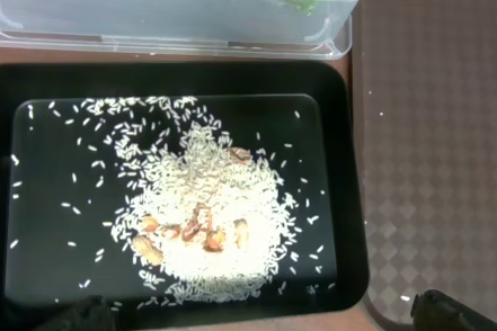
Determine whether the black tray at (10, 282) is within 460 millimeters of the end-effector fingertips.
yes
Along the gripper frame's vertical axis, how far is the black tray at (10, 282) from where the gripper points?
108 millimeters down
